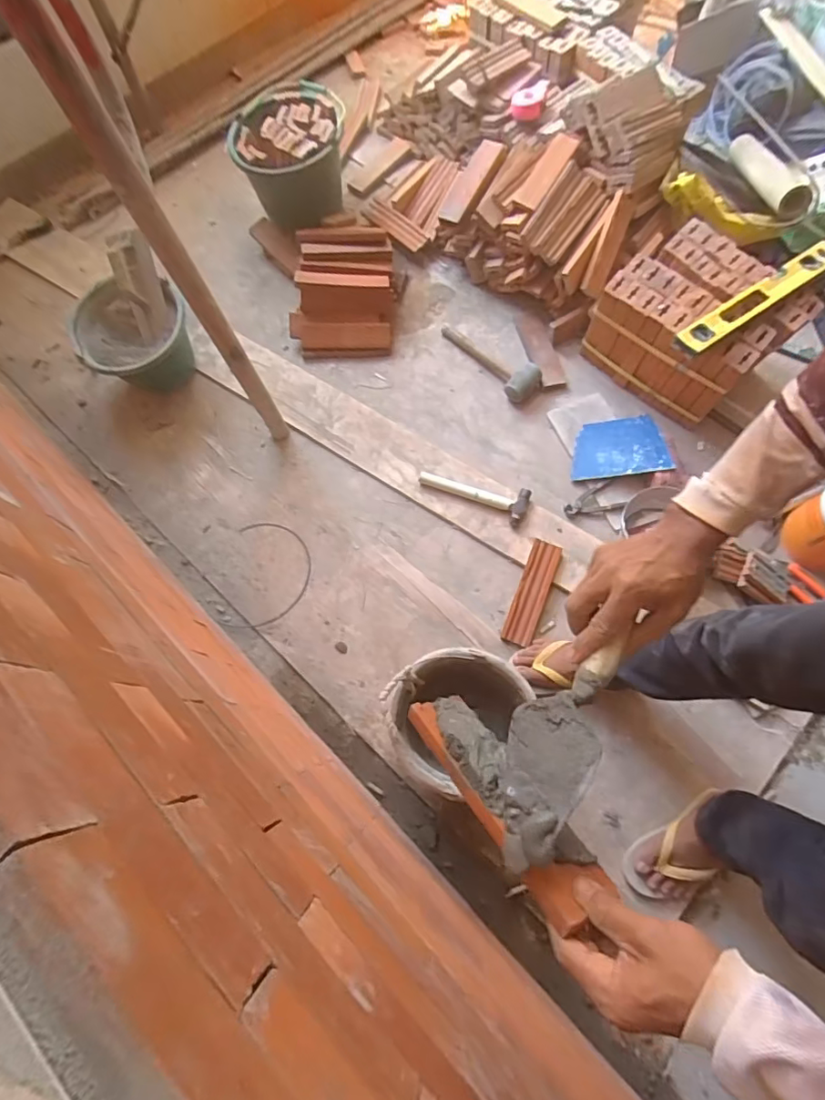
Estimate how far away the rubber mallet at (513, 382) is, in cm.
131.5
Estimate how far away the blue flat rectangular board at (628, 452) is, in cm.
122.9
